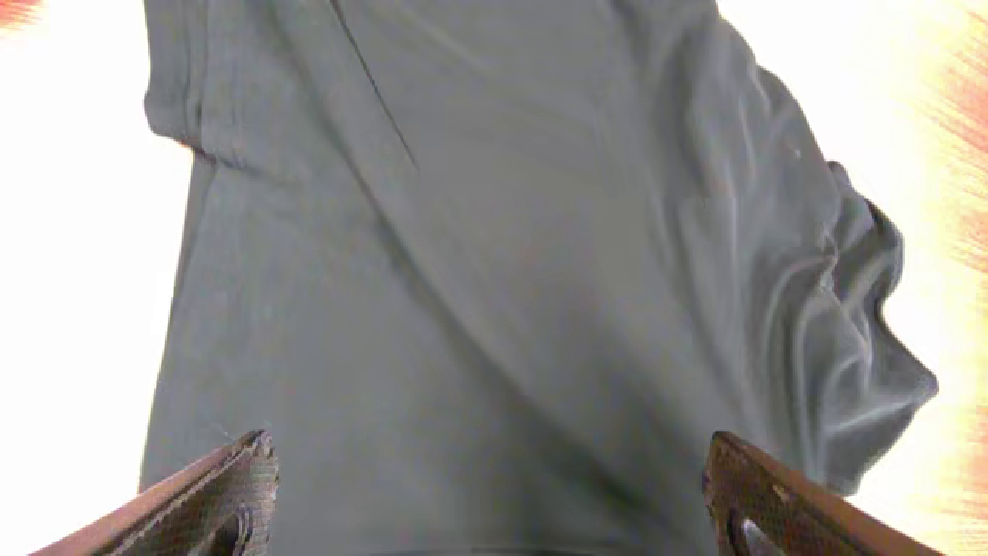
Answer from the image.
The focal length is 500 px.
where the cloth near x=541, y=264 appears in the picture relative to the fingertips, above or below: Above.
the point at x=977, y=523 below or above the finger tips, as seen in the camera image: Below.
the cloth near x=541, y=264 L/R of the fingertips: Right.
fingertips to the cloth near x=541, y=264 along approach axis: 231 millimeters.
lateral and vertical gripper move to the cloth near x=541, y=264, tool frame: Right 30 millimeters / down 66 millimeters.
